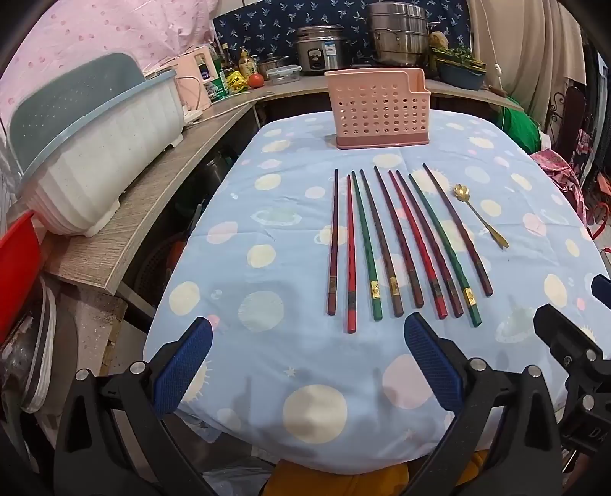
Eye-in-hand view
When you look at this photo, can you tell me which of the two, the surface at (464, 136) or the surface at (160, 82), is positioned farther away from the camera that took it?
surface at (464, 136)
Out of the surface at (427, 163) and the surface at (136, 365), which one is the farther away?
surface at (427, 163)
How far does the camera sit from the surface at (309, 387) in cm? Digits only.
17.1
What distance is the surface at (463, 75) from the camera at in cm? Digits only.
58.2
